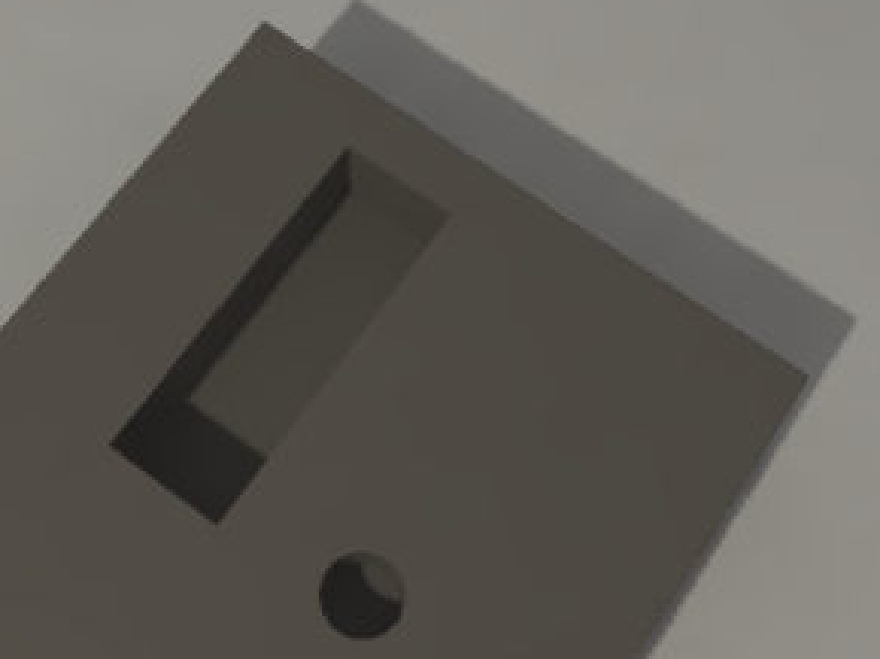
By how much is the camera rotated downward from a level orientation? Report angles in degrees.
71°.
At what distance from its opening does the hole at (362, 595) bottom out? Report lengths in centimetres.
1.3 cm.
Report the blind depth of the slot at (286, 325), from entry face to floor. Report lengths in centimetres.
2.1 cm.
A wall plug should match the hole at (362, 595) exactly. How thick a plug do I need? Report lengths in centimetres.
1.4 cm.
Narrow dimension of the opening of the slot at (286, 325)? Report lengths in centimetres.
2.3 cm.
